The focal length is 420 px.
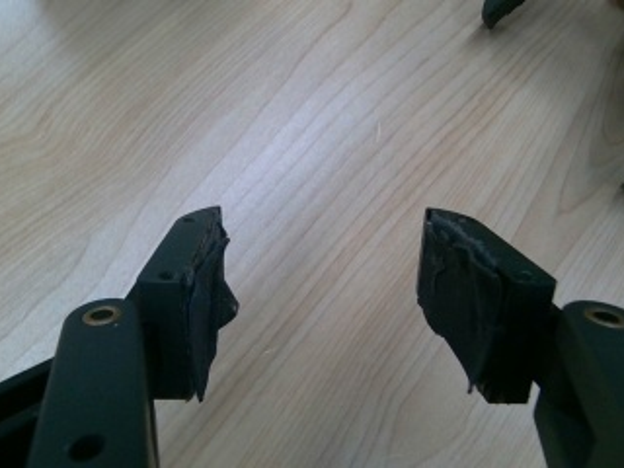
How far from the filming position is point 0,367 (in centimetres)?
12.8

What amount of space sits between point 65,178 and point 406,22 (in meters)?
0.165

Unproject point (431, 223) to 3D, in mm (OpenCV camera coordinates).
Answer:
(28, -3, 100)

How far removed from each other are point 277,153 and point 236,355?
0.261 feet

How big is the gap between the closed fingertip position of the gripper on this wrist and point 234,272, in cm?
5.0

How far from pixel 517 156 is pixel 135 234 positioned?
16.4 centimetres

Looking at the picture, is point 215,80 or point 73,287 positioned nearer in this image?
point 73,287

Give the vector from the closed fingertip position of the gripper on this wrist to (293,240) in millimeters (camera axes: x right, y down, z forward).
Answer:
(-9, -4, 47)

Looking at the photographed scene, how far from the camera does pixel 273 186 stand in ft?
0.540

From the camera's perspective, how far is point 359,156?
17.6cm

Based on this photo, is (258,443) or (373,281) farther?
(373,281)

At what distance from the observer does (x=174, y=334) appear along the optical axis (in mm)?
73

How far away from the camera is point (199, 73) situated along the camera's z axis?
17.2 centimetres

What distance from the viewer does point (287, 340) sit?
14.9cm

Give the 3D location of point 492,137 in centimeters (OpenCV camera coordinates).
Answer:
(7.9, -4.3, 19.2)

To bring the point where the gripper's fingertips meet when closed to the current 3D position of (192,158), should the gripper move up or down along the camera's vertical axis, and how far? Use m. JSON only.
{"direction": "up", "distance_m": 0.036}

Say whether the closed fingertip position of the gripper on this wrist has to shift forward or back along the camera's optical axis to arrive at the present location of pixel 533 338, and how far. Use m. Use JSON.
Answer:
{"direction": "back", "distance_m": 0.036}

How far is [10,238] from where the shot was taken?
139mm

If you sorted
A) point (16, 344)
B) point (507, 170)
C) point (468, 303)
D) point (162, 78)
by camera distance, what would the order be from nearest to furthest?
point (468, 303) < point (16, 344) < point (162, 78) < point (507, 170)

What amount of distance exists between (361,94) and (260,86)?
4.4cm

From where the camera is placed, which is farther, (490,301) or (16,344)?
(16,344)

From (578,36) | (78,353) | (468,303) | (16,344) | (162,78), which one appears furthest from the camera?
(578,36)

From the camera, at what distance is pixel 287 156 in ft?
0.556

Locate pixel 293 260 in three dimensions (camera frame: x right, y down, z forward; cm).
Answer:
(-0.7, 1.0, 15.8)

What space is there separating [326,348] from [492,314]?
8.2 cm

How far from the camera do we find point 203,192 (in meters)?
0.158

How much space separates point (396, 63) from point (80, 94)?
136mm
